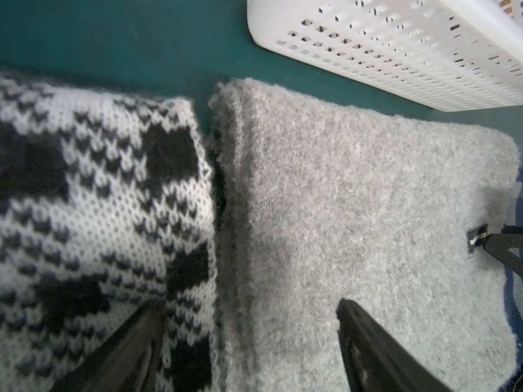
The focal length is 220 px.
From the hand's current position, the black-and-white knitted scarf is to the left.
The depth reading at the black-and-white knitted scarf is 7 cm.
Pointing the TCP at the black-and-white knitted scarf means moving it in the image up.
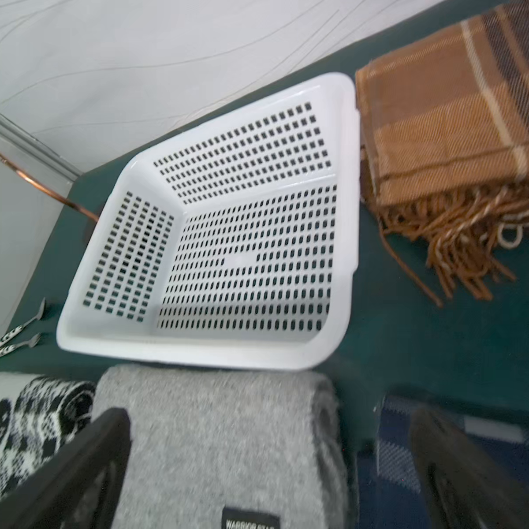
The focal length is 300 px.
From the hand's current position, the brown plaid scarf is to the right.
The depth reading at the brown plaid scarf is 26 cm.
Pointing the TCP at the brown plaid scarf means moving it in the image up.
